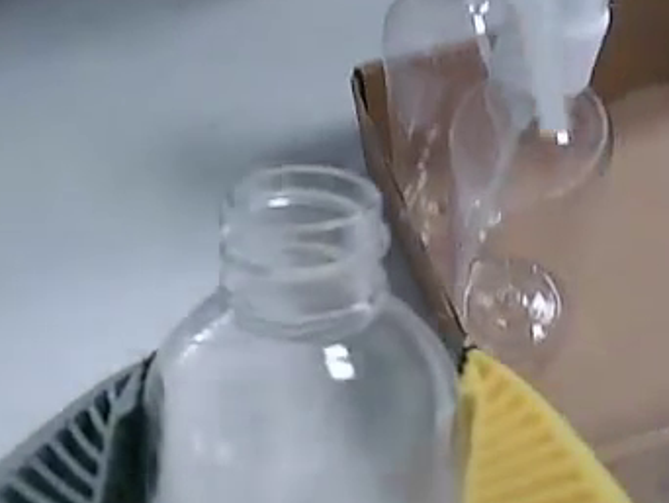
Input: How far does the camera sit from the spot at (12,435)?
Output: ~29.2 cm
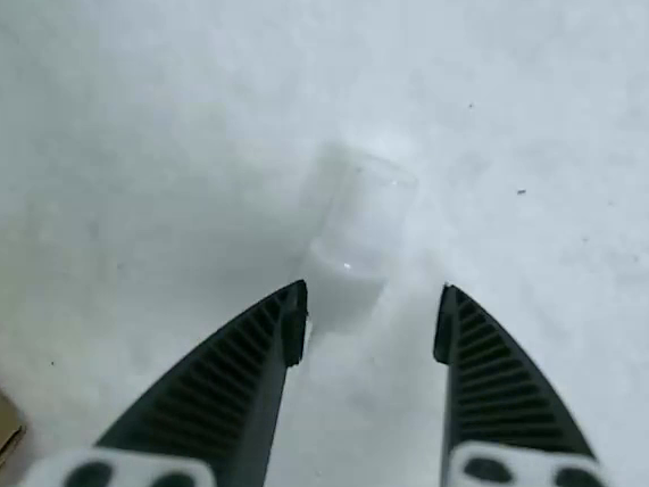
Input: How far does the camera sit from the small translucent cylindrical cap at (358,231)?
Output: ~14.1 cm
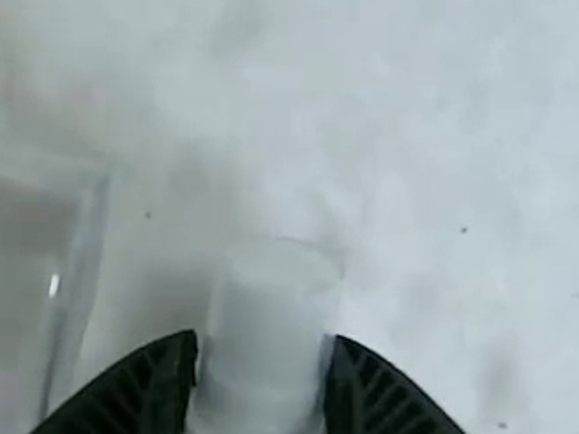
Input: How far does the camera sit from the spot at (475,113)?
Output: ~14.5 cm
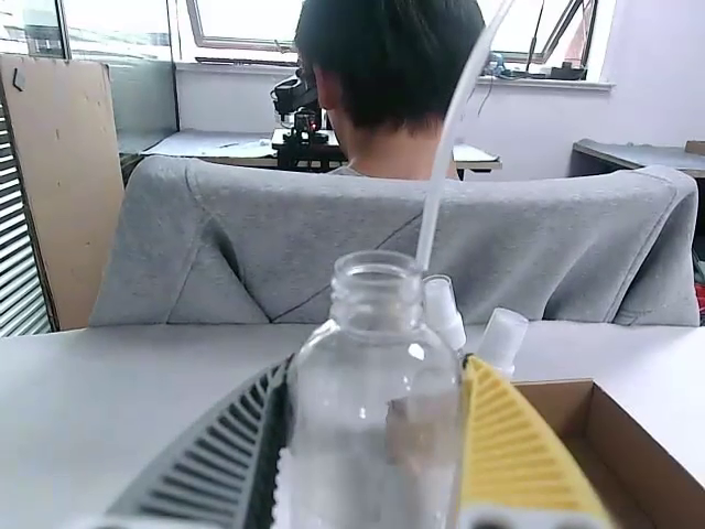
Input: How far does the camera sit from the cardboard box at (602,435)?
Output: ~35.0 cm
